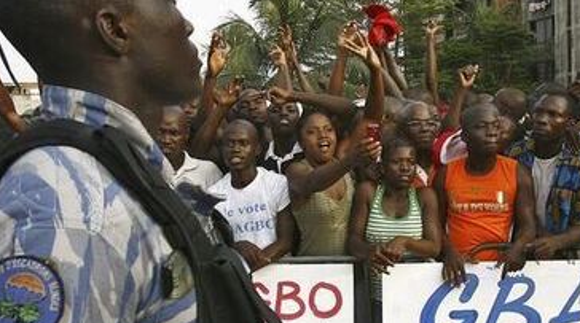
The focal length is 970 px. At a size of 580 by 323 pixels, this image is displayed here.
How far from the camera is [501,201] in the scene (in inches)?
193

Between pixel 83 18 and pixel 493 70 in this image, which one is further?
pixel 493 70

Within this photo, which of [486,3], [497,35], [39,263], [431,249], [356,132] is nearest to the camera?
[39,263]

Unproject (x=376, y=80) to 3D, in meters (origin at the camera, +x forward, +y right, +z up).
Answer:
(5.81, 0.52, 0.49)

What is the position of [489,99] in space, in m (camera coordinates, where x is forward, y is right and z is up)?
(6.03, 1.25, 0.39)

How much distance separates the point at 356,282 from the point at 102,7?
3648 mm

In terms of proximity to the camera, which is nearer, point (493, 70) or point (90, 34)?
point (90, 34)

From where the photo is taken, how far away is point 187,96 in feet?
4.95

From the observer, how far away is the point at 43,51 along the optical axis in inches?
54.1

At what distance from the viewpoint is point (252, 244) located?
5.05m

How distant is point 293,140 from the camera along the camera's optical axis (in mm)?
6579

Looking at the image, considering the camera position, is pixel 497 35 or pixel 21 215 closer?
pixel 21 215

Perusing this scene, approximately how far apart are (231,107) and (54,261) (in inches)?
228

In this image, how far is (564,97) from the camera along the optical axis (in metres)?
5.32

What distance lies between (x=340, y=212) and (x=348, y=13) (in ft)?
104

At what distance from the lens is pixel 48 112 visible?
137 centimetres

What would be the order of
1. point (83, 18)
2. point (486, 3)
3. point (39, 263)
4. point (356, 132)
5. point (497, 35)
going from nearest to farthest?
point (39, 263) < point (83, 18) < point (356, 132) < point (497, 35) < point (486, 3)

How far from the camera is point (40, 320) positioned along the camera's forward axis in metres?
1.13

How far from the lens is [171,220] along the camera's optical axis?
1.26m

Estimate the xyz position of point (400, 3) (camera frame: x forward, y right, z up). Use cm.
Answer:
(3900, 445, 633)

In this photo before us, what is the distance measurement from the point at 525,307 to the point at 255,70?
3055 centimetres

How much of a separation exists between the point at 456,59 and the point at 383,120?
3294cm

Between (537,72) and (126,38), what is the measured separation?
45516 millimetres
